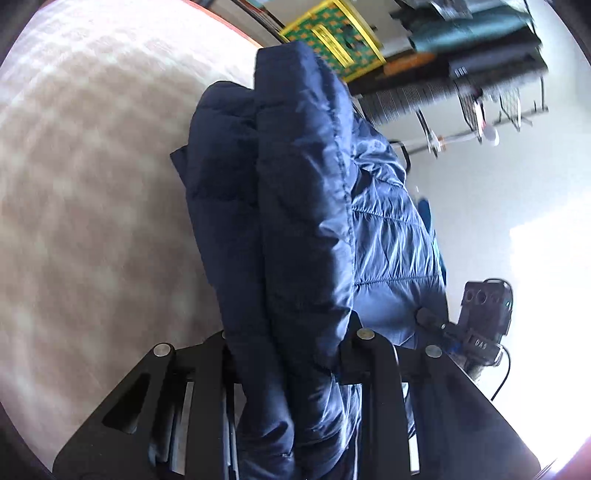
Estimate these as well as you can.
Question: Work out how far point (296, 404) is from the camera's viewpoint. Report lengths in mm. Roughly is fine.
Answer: 79 millimetres

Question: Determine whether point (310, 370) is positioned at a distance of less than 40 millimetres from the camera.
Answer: no

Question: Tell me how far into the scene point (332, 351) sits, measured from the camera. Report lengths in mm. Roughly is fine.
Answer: 79 millimetres

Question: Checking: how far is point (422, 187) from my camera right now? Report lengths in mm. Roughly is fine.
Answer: 1313 millimetres

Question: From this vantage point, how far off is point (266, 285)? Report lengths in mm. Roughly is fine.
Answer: 85 millimetres

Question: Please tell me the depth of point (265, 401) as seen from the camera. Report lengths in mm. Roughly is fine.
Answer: 72 millimetres

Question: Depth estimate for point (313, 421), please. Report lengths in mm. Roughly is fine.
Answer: 76 millimetres

